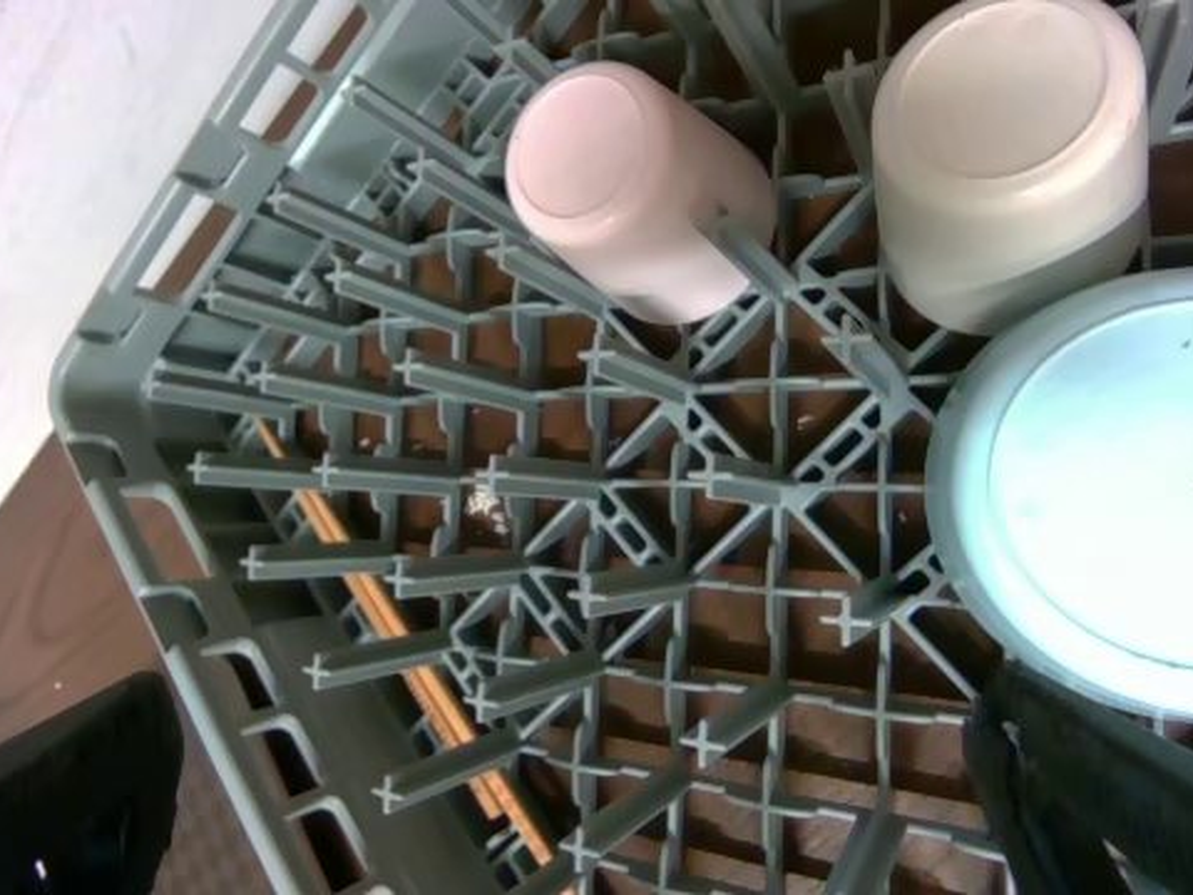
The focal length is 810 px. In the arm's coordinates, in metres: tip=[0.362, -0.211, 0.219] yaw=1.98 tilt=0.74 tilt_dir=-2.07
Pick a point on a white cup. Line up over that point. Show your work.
White cup: pixel (627, 170)
Where the gripper would land: (855, 619)
Error right in the image ≈ -0.045 m
Error up in the image ≈ 0.132 m
Image right, in the arm's axes = (cos(yaw), sin(yaw)) = (cos(1.98), sin(1.98)) = (-0.398, 0.917)
Image up, in the arm's axes = (-sin(yaw), cos(yaw)) = (-0.917, -0.398)
Move = error right × image right + error up × image up = -0.045 × (-0.398, 0.917) + 0.132 × (-0.917, -0.398) = (-0.103, -0.094) m
Goal = tip + move = (0.362, -0.211) + (-0.103, -0.094) = (0.259, -0.305) m
Length of the move = √((-0.103)² + (-0.094)²) = 0.139 m
Lined up before moving (within 0.02 m)? 0.139 ≥ 0.02, so no
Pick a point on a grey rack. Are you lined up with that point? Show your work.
Grey rack: pixel (699, 625)
Where the gripper would land: (855, 619)
Error right in the image ≈ -0.063 m
Error up in the image ≈ -0.007 m
Image right, in the arm's axes = (cos(yaw), sin(yaw)) = (cos(1.98), sin(1.98)) = (-0.398, 0.917)
Image up, in the arm's axes = (-sin(yaw), cos(yaw)) = (-0.917, -0.398)
Move = error right × image right + error up × image up = -0.063 × (-0.398, 0.917) + (-0.007) × (-0.917, -0.398) = (0.031, -0.055) m
Goal = tip + move = (0.362, -0.211) + (0.031, -0.055) = (0.393, -0.266) m
Length of the move = √(0.031² + (-0.055)²) = 0.063 m
Lined up (within 0.02 m)? 0.063 ≥ 0.02, so no
